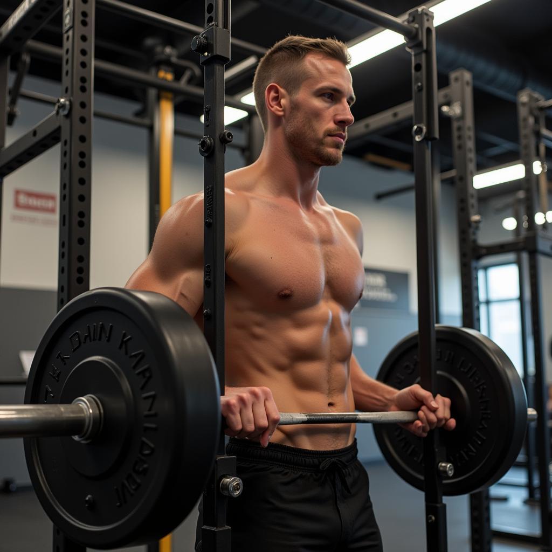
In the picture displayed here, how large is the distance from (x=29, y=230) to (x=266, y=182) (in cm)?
482

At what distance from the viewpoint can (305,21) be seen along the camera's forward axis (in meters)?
5.49

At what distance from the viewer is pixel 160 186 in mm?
3547

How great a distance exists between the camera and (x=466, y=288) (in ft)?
10.8

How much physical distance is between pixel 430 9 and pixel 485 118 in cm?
465

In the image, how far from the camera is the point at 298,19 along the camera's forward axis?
5449 millimetres

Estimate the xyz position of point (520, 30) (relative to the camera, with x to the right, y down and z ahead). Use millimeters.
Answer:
(2130, -2135, 5836)

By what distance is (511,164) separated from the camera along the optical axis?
4988 millimetres

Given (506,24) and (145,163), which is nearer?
(506,24)

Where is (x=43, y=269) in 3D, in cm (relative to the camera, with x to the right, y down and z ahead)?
(-214, -6, 616)

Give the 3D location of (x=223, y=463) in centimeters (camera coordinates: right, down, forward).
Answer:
(-10, 38, 135)

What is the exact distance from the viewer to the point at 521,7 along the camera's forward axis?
18.1 feet

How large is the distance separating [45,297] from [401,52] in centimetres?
376

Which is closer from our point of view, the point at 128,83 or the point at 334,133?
the point at 334,133

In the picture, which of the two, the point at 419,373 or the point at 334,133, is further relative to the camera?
the point at 419,373

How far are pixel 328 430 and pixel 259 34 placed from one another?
4616mm

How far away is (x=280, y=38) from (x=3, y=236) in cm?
303

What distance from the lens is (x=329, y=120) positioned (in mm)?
1752

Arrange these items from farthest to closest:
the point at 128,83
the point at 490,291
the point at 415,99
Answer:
the point at 490,291, the point at 128,83, the point at 415,99

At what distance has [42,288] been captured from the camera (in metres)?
6.02

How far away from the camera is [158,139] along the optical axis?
3637mm

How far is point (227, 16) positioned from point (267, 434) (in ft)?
2.93

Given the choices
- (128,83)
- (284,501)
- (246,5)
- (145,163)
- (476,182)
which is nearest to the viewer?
(284,501)
